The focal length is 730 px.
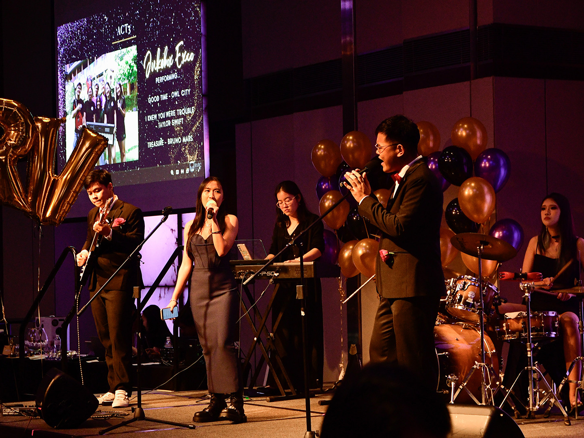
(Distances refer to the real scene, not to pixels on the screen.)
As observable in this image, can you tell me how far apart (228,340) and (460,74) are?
333 centimetres

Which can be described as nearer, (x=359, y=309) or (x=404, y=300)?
(x=404, y=300)

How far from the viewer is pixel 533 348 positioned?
4605 mm

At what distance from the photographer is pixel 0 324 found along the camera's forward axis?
26.8 ft

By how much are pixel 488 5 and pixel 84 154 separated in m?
3.55

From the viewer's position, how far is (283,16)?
7.76m

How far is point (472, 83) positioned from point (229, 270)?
2.95 m

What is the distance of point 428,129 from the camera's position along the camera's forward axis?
5.70 metres

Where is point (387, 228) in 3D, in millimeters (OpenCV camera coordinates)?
(424, 44, 3240)

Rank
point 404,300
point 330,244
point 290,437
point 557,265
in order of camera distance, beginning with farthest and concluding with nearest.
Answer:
1. point 330,244
2. point 557,265
3. point 290,437
4. point 404,300

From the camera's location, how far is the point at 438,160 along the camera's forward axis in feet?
18.0

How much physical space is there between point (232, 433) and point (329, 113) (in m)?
4.03

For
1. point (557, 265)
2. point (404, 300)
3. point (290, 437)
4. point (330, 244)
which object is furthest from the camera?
point (330, 244)

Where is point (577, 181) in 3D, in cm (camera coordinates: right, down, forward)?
(239, -32, 621)

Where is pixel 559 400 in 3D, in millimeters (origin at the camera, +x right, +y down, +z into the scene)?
(1796, 1219, 4973)

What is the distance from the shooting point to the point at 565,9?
6.37 m

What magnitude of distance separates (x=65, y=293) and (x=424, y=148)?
21.3 feet

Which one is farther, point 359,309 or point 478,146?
point 359,309

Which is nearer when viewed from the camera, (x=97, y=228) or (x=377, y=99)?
(x=97, y=228)

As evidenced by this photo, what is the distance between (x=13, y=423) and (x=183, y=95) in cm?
465

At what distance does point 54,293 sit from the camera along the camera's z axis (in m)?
10.2

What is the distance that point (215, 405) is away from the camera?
4.38 metres

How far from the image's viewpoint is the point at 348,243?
19.2 feet
